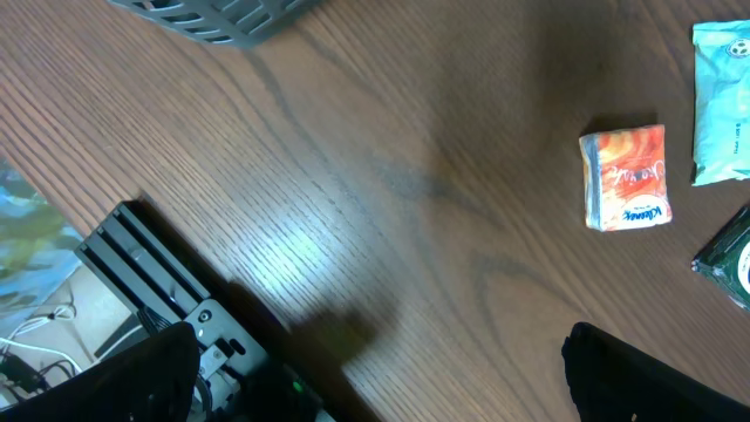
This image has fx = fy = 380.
Lateral offset, tool tip to the orange packet at (624, 152) (mm)?

Right 175 millimetres

How far is the dark green packet at (722, 258) from the end effector fingertips (mm)?

326 millimetres

After going 100 millimetres forward, am I still short of the orange packet at (624, 152)? Write 1 for yes and 0 for no.

1

